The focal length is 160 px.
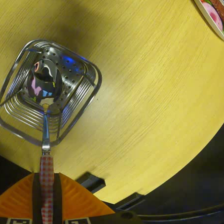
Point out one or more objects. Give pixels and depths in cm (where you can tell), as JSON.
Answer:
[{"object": "yellow wooden table", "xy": [148, 77], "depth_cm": 25.4}, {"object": "wire cutlery holder", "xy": [12, 82]}, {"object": "spoon", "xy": [46, 126]}]

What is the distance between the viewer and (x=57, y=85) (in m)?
0.17

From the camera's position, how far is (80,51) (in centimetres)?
21.3

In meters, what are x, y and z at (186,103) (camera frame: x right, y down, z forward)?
(0.150, -0.017, 0.296)

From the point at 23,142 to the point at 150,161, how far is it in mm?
258

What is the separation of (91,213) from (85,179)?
0.23 meters

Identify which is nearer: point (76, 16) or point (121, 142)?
point (76, 16)

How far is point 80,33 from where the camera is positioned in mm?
203

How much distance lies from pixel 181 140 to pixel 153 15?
0.28m

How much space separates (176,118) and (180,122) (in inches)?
0.73

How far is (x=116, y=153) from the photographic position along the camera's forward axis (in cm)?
29.5

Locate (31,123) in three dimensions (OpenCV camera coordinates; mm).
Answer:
(-125, 21, 231)

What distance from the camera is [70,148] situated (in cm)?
26.7

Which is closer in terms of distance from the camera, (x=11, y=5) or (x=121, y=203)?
(x=11, y=5)

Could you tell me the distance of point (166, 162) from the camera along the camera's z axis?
34.6 centimetres

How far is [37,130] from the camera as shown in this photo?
0.787 feet

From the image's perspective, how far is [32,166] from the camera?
0.26 meters

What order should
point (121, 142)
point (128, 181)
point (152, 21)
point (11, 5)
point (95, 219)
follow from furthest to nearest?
point (128, 181)
point (121, 142)
point (152, 21)
point (11, 5)
point (95, 219)
